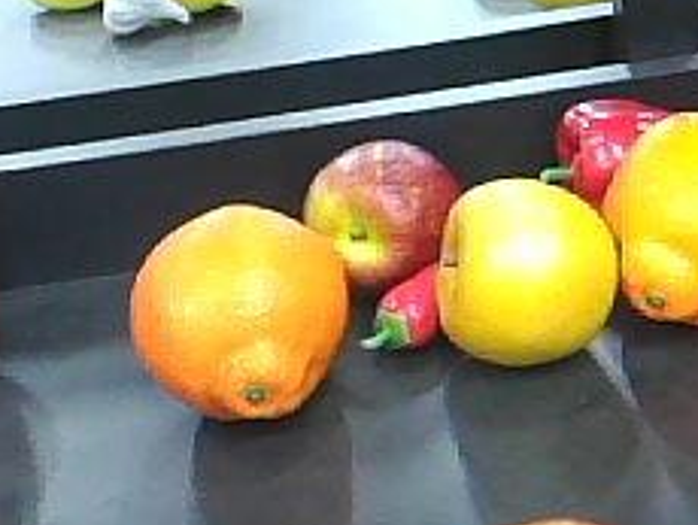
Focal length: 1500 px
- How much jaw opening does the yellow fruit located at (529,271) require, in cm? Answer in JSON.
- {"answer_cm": 7.7}
